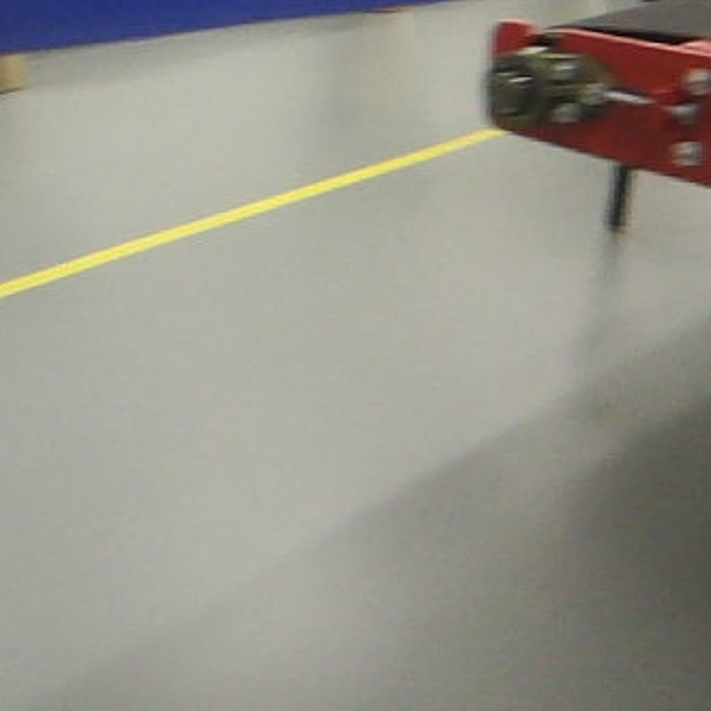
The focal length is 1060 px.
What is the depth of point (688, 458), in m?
1.604
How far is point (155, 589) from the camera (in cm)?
138.3
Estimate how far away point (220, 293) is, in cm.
218.6
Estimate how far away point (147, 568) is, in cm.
142.9
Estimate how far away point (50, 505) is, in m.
1.549
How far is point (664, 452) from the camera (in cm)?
162.1
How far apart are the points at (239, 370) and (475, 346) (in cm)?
43.3
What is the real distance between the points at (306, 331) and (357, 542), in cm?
61.9
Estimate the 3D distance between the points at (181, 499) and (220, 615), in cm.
23.9
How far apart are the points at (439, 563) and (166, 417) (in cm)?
54.4
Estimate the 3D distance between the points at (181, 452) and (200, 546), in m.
0.245
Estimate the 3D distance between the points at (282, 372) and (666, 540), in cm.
69.7
